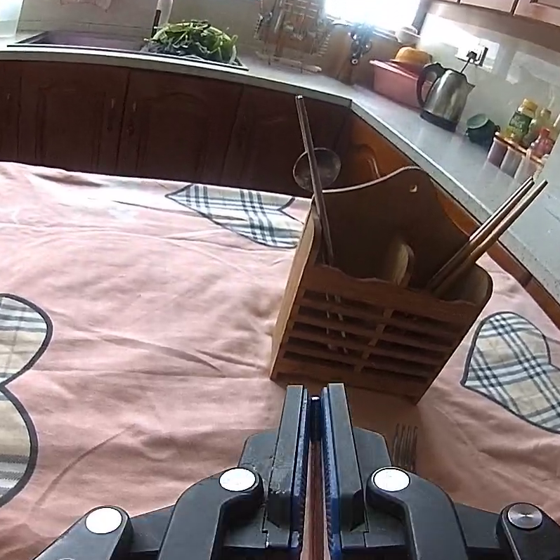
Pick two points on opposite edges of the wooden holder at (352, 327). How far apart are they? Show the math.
Real size ~ 18.6 cm
Edge pixels: (362, 387), (420, 170)
Apparent size = sqrt((420 - 362)**2 + (387 - 170)**2) = 225 px
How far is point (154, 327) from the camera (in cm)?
35.5
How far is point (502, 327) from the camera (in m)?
0.524
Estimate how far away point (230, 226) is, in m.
0.529
